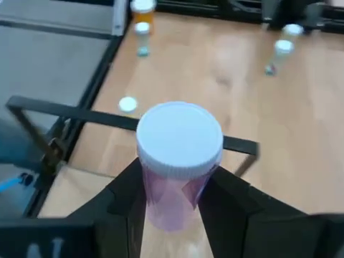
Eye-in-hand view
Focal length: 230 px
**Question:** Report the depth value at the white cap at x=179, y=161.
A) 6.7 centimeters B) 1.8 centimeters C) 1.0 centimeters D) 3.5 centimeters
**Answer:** A) 6.7 centimeters

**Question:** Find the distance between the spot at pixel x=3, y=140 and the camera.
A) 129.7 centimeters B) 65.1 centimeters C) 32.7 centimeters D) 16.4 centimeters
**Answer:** B) 65.1 centimeters

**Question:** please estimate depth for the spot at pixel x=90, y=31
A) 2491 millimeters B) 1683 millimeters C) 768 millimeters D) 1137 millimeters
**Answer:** B) 1683 millimeters

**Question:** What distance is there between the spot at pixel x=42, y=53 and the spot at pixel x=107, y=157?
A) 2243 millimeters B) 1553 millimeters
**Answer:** B) 1553 millimeters

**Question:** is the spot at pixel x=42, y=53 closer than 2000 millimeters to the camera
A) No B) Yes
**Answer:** B) Yes

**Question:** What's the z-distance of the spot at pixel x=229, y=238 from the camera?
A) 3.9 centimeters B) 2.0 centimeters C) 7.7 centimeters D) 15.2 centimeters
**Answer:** C) 7.7 centimeters

